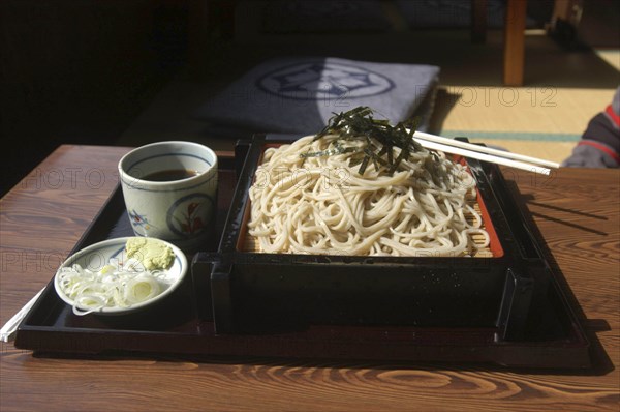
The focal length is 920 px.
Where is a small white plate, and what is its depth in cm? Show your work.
Position in the image: (118, 252)
Edges: (58, 269), (184, 274)
Size in pixels = sqrt((184 - 58)^2 + (274 - 269)^2) = 126 px
Actual size ≈ 9.2 cm
Depth = focal length * actual size / size in pixels = 920 * 9.2 / 126 = 67.2 cm
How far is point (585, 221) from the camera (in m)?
0.774
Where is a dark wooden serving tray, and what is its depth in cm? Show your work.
Position in the image: (309, 340)
Edges: (36, 302), (586, 344)
Size in pixels = sqrt((586 - 36)^2 + (344 - 302)^2) = 552 px
Actual size ≈ 36.4 cm
Depth = focal length * actual size / size in pixels = 920 * 36.4 / 552 = 60.7 cm
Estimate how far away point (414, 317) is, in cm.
61.8
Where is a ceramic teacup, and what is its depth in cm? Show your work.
Position in the image: (171, 192)
Edges: (151, 144), (194, 249)
Size in pixels = sqrt((194 - 151)^2 + (249 - 144)^2) = 113 px
Actual size ≈ 8.5 cm
Depth = focal length * actual size / size in pixels = 920 * 8.5 / 113 = 69.2 cm
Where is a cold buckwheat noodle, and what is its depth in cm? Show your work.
Position in the image: (362, 205)
Edges: (250, 195), (479, 215)
Size in pixels = sqrt((479 - 250)^2 + (215 - 195)^2) = 230 px
Actual size ≈ 17.0 cm
Depth = focal length * actual size / size in pixels = 920 * 17.0 / 230 = 68.0 cm
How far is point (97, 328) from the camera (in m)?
0.615
